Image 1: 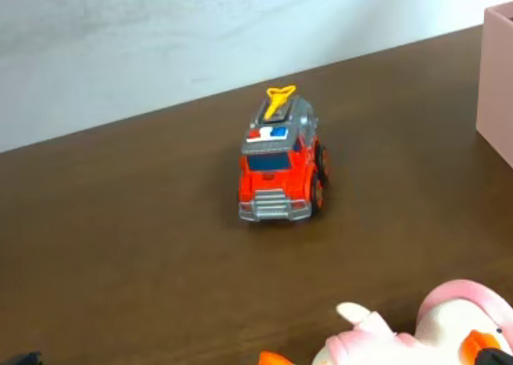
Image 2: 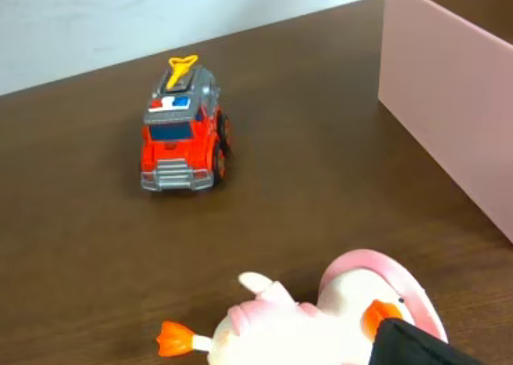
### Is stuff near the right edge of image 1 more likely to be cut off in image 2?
no

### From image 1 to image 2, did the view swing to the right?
yes

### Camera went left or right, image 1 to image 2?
right

